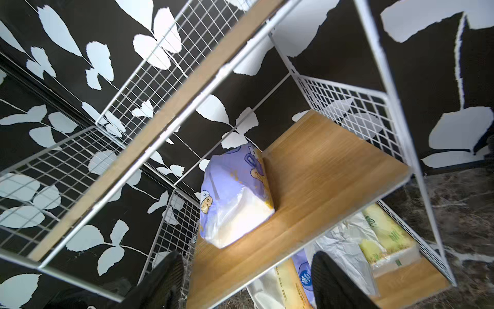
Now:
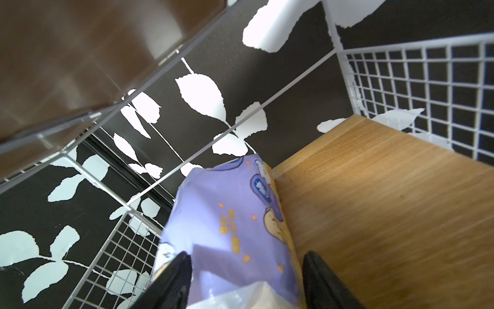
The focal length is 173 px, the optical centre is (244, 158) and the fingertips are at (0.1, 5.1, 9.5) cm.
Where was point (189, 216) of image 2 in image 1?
[215, 174]
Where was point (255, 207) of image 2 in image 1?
[246, 167]
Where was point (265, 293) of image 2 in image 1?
[248, 193]
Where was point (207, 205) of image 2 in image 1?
[223, 168]
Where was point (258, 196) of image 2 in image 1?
[248, 163]
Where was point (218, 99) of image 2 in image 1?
[222, 109]
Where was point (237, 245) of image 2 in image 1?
[237, 179]
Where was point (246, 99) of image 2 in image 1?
[241, 106]
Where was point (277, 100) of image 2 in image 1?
[262, 105]
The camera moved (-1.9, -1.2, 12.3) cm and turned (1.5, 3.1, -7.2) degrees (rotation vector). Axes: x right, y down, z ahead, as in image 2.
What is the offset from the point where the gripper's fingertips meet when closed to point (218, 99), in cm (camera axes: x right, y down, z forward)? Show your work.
In image 1: (222, 109)
Lens distortion: small
With the camera's turn undone = (222, 109) rotated by (-1.5, -3.1, 7.2) degrees = (219, 111)
Shift in y = 111 - 99 = 12 px
Pixels from centre = 111 - 158 = -47 px
Depth = (focal length * move down - pixels from centre * move ahead) / shift = (173 * (-1.2) - (-47) * 12.3) / 12 = (-207.6 - (-578.1)) / 12 = 370.5 / 12 = 30.9 cm
Right of the camera: about -4.7 cm
Down from the camera: about -9.8 cm
Offset = (right, down, depth) - fingertips = (-4.7, -9.8, 30.9) - (0.1, 5.1, 9.5) = (-4.8, -14.9, 21.4) cm
Between the fingers? no
